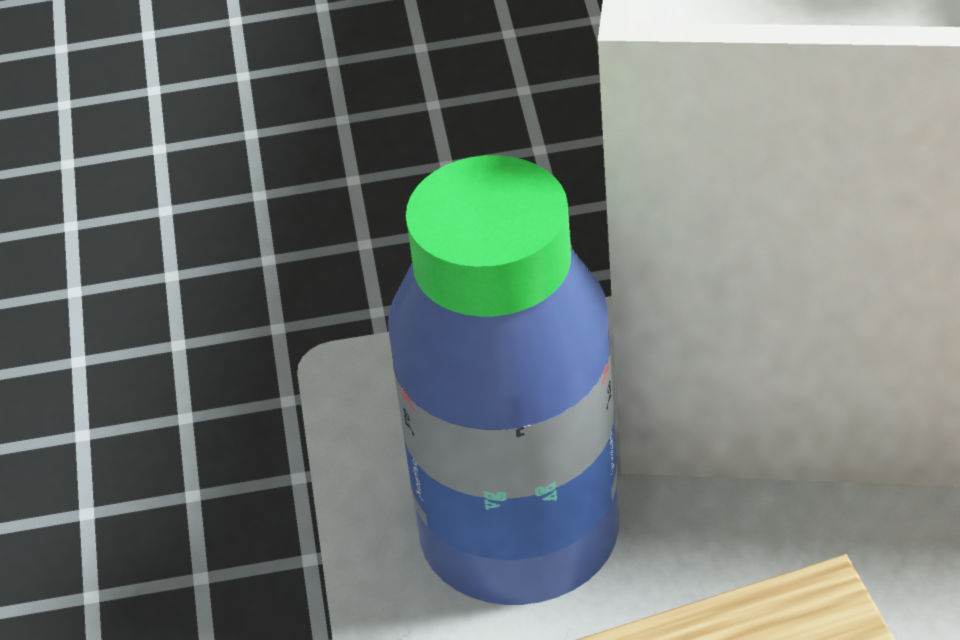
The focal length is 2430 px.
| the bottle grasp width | 42 mm. |
